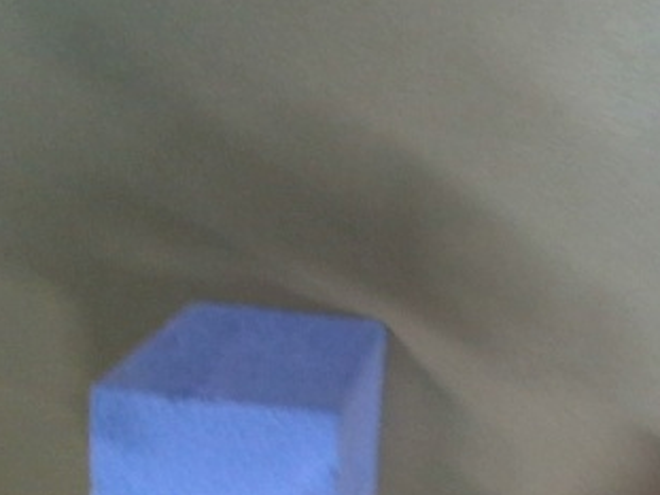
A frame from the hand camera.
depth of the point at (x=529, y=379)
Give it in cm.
roughly 23.5 centimeters
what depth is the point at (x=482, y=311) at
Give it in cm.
roughly 23.3 centimeters
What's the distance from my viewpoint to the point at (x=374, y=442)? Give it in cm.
roughly 24.3 centimeters
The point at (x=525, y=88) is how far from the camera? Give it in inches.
roughly 8.4 inches
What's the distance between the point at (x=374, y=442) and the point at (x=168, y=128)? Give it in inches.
roughly 4.2 inches
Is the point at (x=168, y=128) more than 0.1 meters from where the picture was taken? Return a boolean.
true
